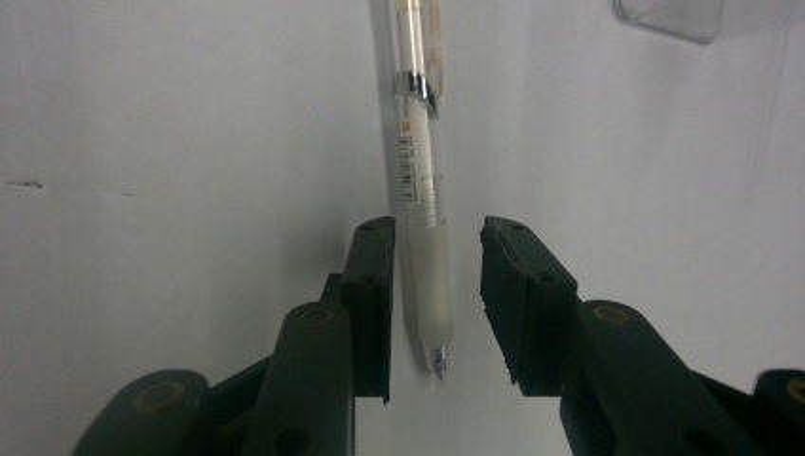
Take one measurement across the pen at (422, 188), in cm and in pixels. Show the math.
Actual size: about 1.2 cm
Edge pixels: (403, 190), (441, 188)
Size in pixels = sqrt((441 - 403)^2 + (190 - 188)^2) = 38 px
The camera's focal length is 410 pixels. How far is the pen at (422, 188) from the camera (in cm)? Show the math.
Depth = focal length * actual size / size in pixels = 410 * 1.2 / 38 = 12.9 cm
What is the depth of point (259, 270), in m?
0.11
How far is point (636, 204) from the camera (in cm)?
16.3
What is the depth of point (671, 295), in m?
0.18
